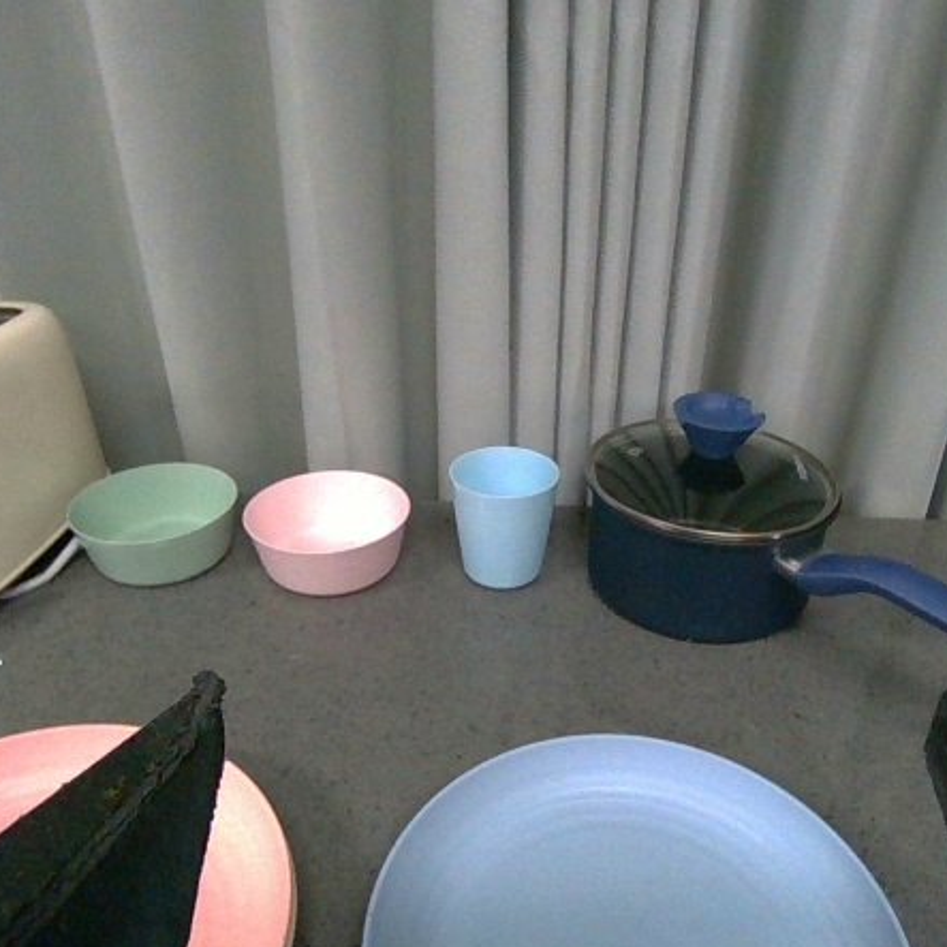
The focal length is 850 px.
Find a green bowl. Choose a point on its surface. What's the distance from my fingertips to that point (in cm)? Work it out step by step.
Where the fingertips would meet: at (565, 714), depth: about 10.0 cm
Green bowl: at (129, 507), depth: about 64.2 cm
Ahead = object depth - fingertip depth = 64.2 - 10.0 = 54.2 cm
Right of the fingertips: about -28.8 cm
Down from the fingertips: about -3.5 cm
Distance = sqrt(ahead^2 + right^2 + down^2) = sqrt(54.2^2 + (-28.8)^2 + (-3.5)^2) = 61.5 cm
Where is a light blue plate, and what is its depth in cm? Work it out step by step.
Location: (599, 877)
Opposite edges: (377, 880), (875, 880)
Apparent size = 875 - 377 = 498 px
Real size: about 21.8 cm
Depth = focal length * real size / apparent size = 850 * 21.8 / 498 = 37.2 cm
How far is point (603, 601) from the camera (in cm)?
58.8
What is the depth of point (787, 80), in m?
0.562
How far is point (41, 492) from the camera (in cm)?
60.2
